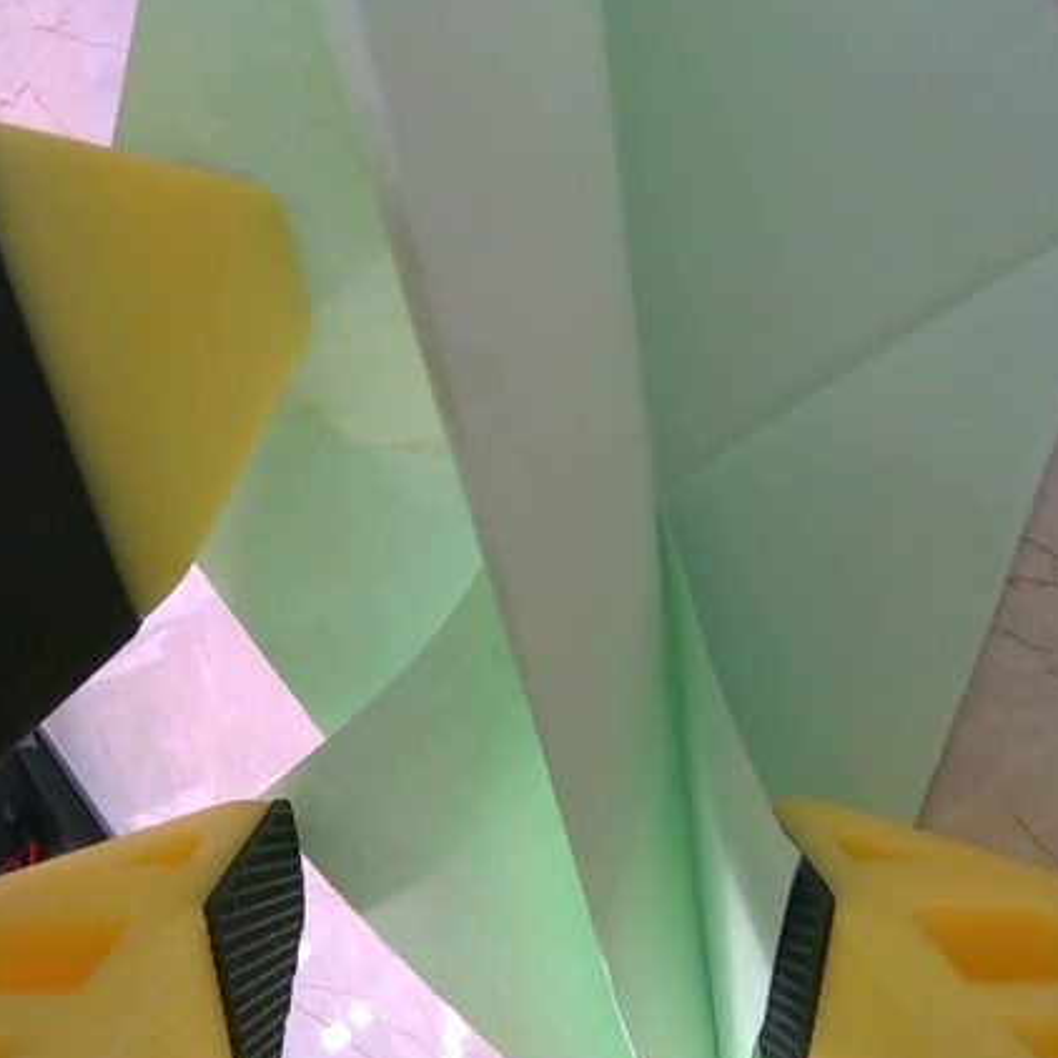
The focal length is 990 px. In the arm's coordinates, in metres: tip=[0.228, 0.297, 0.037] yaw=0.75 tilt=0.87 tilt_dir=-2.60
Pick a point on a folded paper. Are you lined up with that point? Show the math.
Folded paper: at (838, 249)
Spot straight below the gripper: (632, 781)
Offset right in the picture ~ 0.013 m
Offset up in the picture ~ 0.055 m
Picture right, in the arm's axes = (cos(yaw), sin(yaw)) = (cos(0.75), sin(0.75)) = (0.732, 0.682)
Picture up, in the arm's axes = (-sin(yaw), cos(yaw)) = (-0.682, 0.732)
Move = offset right * picture right + offset up * picture up = 0.013 * (0.732, 0.682) + 0.055 * (-0.682, 0.732) = (-0.028, 0.049) m
New position = tip + move = (0.228, 0.297) + (-0.028, 0.049) = (0.200, 0.346) m
Length of the move = sqrt((-0.028)**2 + 0.049**2) = 0.056 m
Lined up (within 0.02 m)? 0.056 >= 0.02, so no
